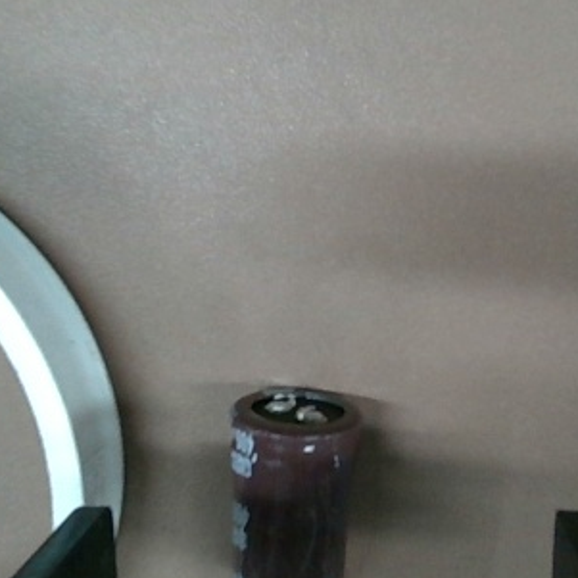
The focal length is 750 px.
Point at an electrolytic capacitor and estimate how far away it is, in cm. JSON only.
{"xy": [292, 540], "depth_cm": 15.9}
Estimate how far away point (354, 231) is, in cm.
17.6
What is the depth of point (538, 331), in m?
0.175
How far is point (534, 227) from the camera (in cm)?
17.2
